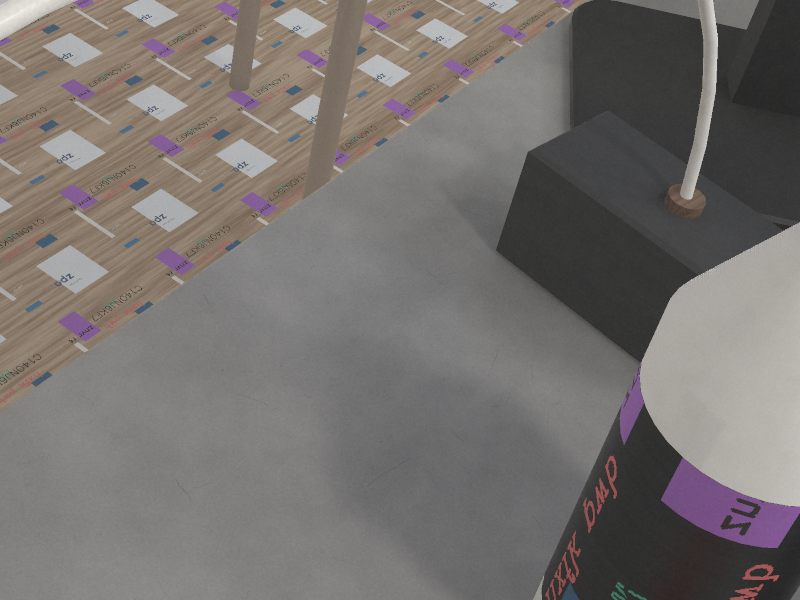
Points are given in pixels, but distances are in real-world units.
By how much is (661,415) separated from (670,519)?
0.100 ft

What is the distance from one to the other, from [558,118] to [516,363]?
0.177 m

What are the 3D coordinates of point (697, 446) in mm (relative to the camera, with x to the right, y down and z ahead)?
(77, 38, 351)

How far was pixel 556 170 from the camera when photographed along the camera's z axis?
0.543 metres

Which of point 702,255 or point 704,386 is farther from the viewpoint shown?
point 702,255

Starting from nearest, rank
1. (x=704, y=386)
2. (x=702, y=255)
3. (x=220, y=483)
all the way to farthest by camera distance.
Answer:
(x=704, y=386) < (x=220, y=483) < (x=702, y=255)

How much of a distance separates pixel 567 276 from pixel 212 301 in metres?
0.145

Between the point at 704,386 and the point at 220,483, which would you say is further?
the point at 220,483

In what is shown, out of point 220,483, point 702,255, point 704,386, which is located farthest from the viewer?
point 702,255

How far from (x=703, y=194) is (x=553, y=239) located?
6.3 centimetres

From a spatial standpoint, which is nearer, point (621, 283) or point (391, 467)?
point (391, 467)

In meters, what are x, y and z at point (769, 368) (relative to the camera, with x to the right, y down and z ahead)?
(0.091, 0.017, 0.336)

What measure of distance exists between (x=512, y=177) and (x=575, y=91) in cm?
7.5

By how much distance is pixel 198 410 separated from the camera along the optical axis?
490mm

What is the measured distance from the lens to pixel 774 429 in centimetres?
33.7

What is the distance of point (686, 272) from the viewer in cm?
51.6

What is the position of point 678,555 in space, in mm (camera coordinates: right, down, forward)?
(76, 70, 374)

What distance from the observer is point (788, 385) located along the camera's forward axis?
0.335m

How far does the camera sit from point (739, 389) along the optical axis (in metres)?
0.339

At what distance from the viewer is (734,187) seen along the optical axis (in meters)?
0.640

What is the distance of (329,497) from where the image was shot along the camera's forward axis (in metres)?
0.474

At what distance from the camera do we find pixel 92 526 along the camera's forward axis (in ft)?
1.463

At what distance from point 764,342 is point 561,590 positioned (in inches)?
4.90
